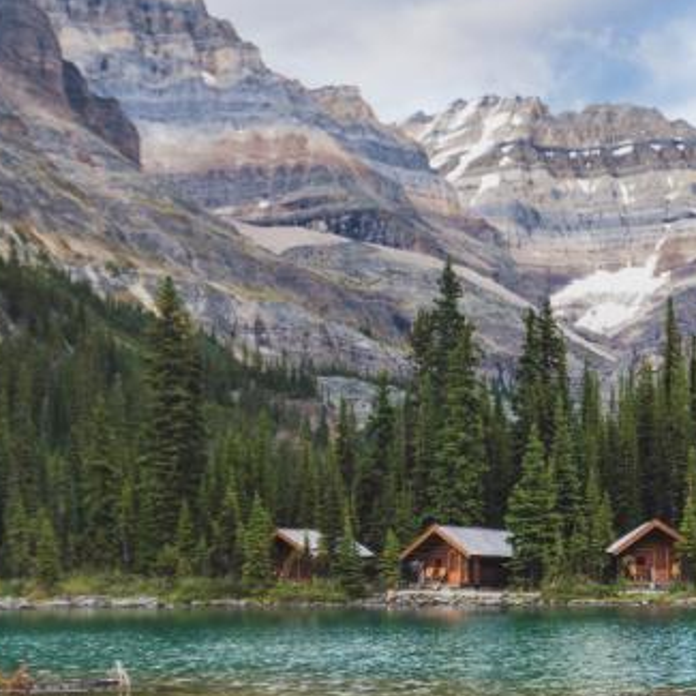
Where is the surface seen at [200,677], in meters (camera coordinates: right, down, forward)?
(-4.74, 10.71, 36.69)

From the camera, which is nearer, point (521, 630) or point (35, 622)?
point (521, 630)

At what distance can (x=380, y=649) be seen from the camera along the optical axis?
45706mm

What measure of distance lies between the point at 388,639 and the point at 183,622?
1993cm

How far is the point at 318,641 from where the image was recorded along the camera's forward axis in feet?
166

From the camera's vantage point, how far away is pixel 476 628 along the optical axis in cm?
5771

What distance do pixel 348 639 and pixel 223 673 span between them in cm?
1493

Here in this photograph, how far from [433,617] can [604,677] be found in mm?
36104

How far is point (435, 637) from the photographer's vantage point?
171 feet

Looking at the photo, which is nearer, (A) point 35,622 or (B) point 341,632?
(B) point 341,632

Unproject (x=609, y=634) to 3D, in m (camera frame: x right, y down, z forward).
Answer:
(11.84, 13.06, 50.01)

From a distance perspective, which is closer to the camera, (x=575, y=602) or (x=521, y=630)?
(x=521, y=630)

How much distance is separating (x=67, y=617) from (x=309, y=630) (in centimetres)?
2312

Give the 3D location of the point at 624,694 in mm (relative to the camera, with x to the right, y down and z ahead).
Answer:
(7152, 9020, 28475)

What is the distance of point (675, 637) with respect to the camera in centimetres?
4763

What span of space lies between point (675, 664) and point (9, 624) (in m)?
45.1

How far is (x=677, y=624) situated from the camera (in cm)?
5587

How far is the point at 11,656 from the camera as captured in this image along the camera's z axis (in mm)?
46639

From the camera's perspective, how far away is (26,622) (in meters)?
70.5

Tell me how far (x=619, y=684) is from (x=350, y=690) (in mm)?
7606

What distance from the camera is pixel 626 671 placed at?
3439 cm
